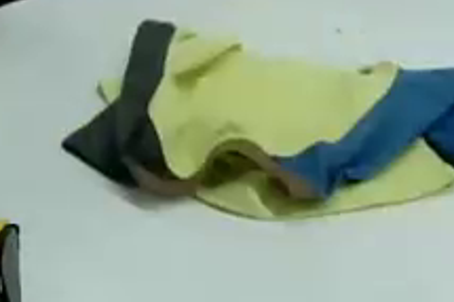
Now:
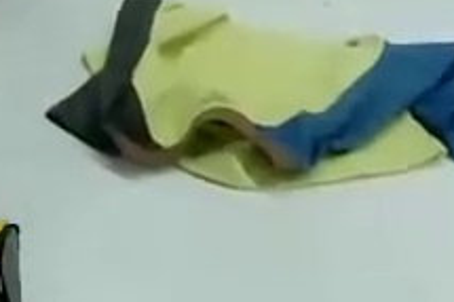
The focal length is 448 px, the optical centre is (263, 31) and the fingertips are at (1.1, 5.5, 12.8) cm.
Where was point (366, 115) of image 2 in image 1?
[380, 143]
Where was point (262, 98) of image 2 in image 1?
[278, 128]
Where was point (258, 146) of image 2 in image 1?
[275, 177]
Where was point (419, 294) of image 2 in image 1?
out of view
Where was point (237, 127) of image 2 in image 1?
[252, 158]
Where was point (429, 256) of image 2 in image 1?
[444, 282]
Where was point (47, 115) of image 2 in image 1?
[63, 145]
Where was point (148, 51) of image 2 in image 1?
[164, 83]
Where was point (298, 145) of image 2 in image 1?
[314, 175]
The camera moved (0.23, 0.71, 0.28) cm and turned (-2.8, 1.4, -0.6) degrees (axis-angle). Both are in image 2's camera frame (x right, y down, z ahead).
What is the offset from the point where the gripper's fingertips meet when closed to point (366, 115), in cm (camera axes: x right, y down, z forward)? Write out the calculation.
Same point in image 1: (380, 143)
Lens distortion: small
Corrected for the turn = (380, 143) rotated by (2.8, -1.4, 0.6) degrees = (366, 121)
Parallax in y = 121 - 115 = 6 px, too small to triangulate
Depth by eye ≈ 33.7 cm
Right of the camera ≈ 8.0 cm
Down from the camera ≈ 6.5 cm
From the fingertips = (right, down, depth) - fingertips = (8.0, 6.5, 33.7) - (1.1, 5.5, 12.8) = (6.9, 1.0, 20.9) cm
Would closing now pinch that exact spot? no
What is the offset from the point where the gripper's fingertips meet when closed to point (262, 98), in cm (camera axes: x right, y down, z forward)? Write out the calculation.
Same point in image 1: (278, 128)
Lens distortion: small
Corrected for the turn = (278, 128) rotated by (2.8, -1.4, 0.6) degrees = (266, 105)
Parallax in y = 105 - 98 = 7 px, too small to triangulate
Depth by eye ≈ 36.3 cm
Right of the camera = (x - centre x) × depth / focal length = (262 - 263) × 36.3 / 448 = -0.1 cm
Down from the camera = (y - centre y) × depth / focal length = (98 - 31) × 36.3 / 448 = 5.4 cm
From the fingertips = (right, down, depth) - fingertips = (-0.1, 5.4, 36.3) - (1.1, 5.5, 12.8) = (-1.2, -0.1, 23.5) cm
Would closing now pinch that exact spot? no
